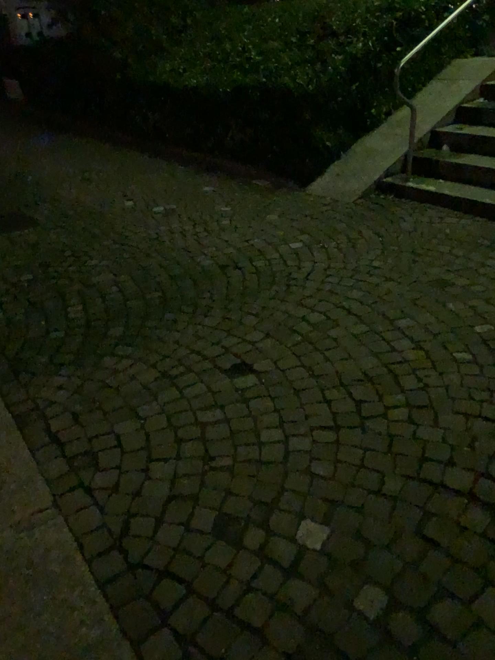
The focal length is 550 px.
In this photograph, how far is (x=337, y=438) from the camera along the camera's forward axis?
2.01m

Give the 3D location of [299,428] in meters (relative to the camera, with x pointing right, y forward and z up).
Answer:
(0.20, 2.08, -0.40)

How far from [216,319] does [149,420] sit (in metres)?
0.85

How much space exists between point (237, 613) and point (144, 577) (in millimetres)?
294

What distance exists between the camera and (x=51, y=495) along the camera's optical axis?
1871 mm

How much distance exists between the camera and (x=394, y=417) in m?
2.07

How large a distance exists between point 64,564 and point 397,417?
1.25 metres

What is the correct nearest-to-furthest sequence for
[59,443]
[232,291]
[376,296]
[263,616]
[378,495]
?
[263,616]
[378,495]
[59,443]
[376,296]
[232,291]

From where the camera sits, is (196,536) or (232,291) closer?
(196,536)

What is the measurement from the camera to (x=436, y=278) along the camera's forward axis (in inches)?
125

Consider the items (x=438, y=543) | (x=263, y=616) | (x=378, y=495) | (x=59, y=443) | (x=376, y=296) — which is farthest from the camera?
(x=376, y=296)

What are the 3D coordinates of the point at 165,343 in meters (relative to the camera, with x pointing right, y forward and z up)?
(-0.41, 2.75, -0.10)

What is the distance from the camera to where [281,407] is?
7.21 feet

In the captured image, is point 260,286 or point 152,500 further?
point 260,286

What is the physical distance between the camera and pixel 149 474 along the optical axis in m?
1.92

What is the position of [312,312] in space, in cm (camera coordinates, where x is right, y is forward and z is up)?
(35, 289, 6)

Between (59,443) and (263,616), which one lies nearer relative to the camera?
(263,616)

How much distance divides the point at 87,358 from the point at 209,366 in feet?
2.08

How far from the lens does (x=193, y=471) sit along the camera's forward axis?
1.92 meters

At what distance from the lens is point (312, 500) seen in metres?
1.76

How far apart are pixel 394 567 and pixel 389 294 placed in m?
1.74

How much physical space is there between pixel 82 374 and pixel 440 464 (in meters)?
1.62

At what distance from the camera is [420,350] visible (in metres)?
2.45
